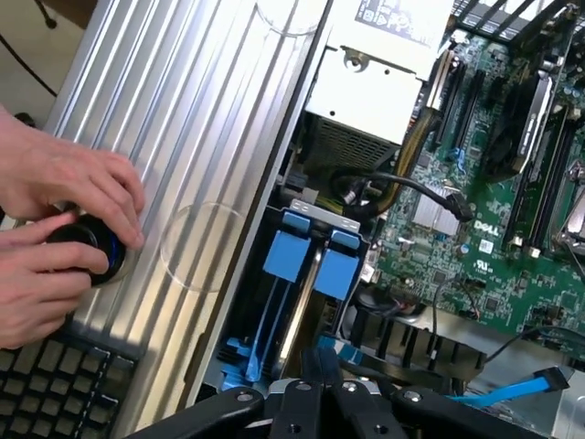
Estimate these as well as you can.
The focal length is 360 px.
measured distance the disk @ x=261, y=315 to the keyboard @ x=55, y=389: 9.1 inches
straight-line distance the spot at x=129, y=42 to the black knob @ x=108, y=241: 8.9 inches
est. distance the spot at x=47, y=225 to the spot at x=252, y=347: 8.9 inches
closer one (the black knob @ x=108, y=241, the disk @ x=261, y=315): the disk
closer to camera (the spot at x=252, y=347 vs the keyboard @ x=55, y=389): the spot at x=252, y=347
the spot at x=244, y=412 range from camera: 3.5 inches
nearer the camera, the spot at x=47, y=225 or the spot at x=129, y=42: the spot at x=47, y=225
